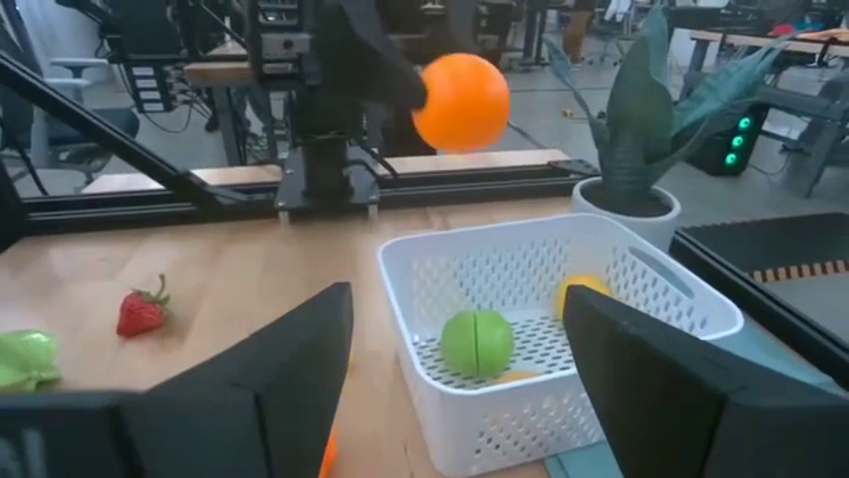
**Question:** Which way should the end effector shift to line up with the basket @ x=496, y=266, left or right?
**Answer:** right

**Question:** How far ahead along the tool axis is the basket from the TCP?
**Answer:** approximately 22.6 cm

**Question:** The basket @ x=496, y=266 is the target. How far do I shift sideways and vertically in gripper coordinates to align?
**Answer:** right 4.9 cm / down 9.3 cm

